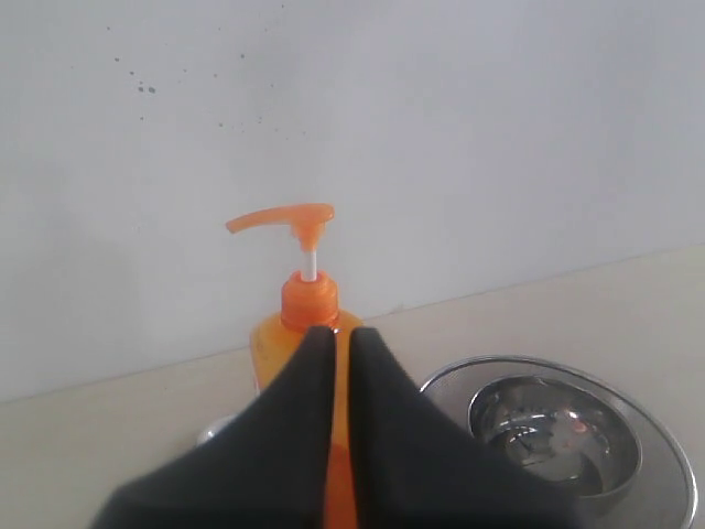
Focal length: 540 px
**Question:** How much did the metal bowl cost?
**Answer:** Can't tell from the photo.

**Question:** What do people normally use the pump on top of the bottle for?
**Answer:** Dispensing liquid by pressing down.

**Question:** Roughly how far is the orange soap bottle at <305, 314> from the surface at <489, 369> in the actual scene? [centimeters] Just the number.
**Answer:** 28

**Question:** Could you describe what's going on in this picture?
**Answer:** A dark two-fingered gripper reaches in from the bottom of the view toward an orange and yellow pump bottle on a light tabletop. To the right, a shiny metal bowl sits on a round metal plate or tray, and part of another shiny object peeks out on the left. Behind the table is a pale wall with some small dark specks.

